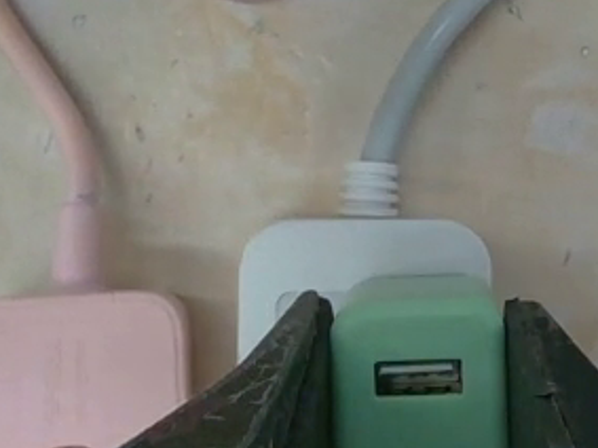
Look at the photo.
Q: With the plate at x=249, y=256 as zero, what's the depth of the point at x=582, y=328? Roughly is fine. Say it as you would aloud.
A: no plate in view
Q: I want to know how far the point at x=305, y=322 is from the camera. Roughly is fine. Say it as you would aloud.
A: five inches
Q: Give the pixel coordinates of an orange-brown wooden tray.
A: not in this picture
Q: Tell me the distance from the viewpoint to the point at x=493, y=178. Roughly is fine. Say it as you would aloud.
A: eight inches
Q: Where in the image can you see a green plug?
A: x=419, y=442
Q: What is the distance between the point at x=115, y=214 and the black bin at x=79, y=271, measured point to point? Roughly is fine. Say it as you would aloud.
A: not in the image
